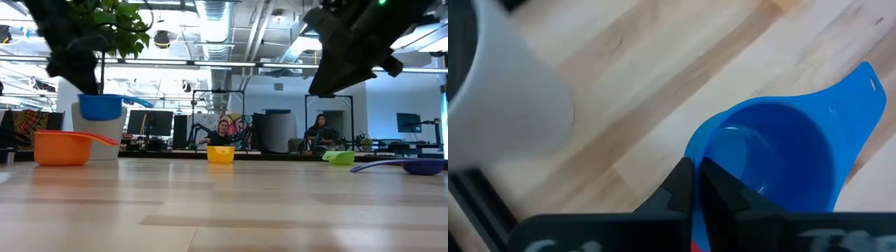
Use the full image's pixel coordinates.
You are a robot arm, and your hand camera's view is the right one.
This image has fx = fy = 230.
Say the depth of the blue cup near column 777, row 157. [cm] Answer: The depth is 15 cm.
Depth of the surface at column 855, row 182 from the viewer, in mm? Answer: The camera is 230 mm from the surface at column 855, row 182.
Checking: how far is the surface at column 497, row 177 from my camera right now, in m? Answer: Approximately 0.23 m.
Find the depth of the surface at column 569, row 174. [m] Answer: Roughly 0.23 m.
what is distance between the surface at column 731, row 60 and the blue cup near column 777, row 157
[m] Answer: Roughly 0.15 m in a straight line.
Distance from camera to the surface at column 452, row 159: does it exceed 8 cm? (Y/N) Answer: Y
